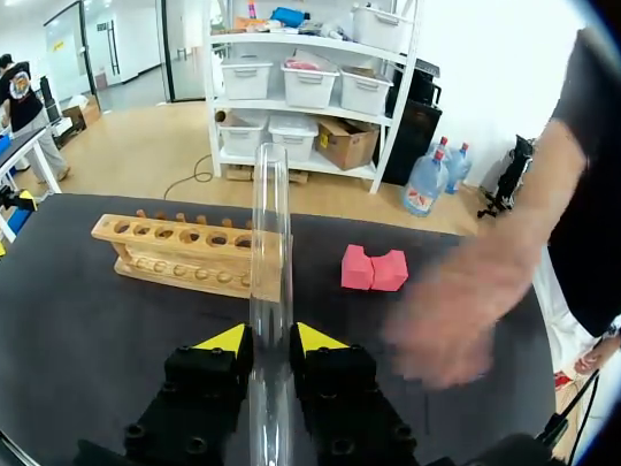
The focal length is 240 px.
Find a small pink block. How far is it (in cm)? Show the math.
Location: (355, 264)
Edge pixels: (357, 245), (357, 288)
Span in the image = 288 - 245 = 43 px
Physical span: about 5.4 cm
Distance from the camera = focal length * physical span / span in the image = 240 * 5.4 / 43 = 30.1 cm
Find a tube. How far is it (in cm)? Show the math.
Location: (271, 283)
Edge pixels: (251, 322), (291, 322)
Span in the image = 291 - 251 = 40 px
Physical span: about 1.9 cm
Distance from the camera = focal length * physical span / span in the image = 240 * 1.9 / 40 = 11.4 cm
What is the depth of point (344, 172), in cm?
154.6
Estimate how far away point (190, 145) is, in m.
2.030
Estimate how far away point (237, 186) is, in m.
1.648
